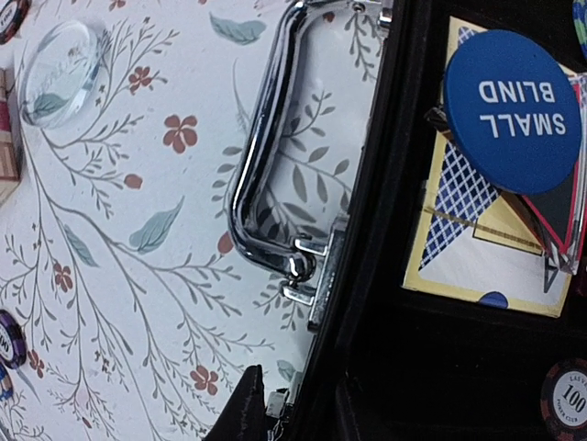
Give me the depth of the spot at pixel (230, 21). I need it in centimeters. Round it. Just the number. 11
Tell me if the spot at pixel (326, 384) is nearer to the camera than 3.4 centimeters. no
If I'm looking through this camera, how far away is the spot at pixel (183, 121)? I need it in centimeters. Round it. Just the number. 12
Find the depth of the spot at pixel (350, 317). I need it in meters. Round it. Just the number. 0.07
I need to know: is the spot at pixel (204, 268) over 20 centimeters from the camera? no
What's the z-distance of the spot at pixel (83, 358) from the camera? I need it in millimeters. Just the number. 127
